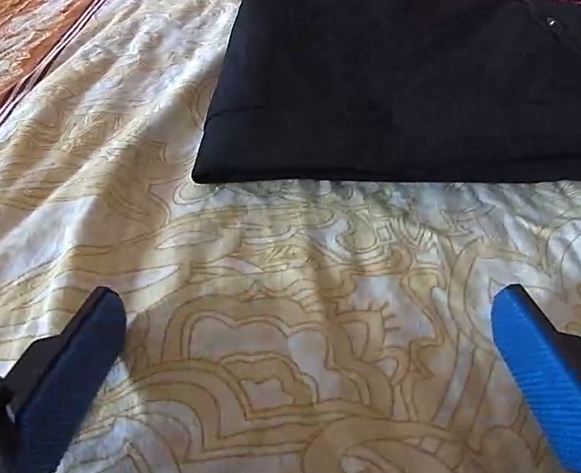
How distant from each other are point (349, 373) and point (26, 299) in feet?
0.307

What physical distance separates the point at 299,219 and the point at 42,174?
4.09 inches

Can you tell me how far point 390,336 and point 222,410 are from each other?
48 mm

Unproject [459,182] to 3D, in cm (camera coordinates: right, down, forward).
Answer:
(6.5, -2.0, 16.4)

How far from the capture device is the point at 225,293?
0.412ft

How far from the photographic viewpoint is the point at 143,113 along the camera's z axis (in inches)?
7.69

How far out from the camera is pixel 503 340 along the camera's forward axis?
105 millimetres

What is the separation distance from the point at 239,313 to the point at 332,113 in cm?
8.0

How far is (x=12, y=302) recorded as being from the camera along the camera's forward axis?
11.6 centimetres

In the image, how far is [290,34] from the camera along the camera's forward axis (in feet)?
0.646

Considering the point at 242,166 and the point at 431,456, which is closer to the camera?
the point at 431,456

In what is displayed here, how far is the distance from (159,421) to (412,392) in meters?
0.060

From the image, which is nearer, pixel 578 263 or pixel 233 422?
pixel 233 422

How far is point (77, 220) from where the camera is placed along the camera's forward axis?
136mm

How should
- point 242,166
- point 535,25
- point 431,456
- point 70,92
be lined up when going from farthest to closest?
point 535,25 > point 70,92 > point 242,166 > point 431,456

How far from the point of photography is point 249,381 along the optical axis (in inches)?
4.16

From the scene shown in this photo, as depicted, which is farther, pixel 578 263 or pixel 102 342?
pixel 578 263

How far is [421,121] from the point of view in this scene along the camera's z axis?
0.155 m

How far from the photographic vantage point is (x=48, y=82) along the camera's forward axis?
21.4cm

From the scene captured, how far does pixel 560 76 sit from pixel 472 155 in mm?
96

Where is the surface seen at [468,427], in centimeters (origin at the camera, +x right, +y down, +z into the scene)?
(4.1, 4.7, 9.4)

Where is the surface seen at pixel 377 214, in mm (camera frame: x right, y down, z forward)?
(30, -7, 152)

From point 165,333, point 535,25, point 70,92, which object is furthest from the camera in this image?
point 535,25
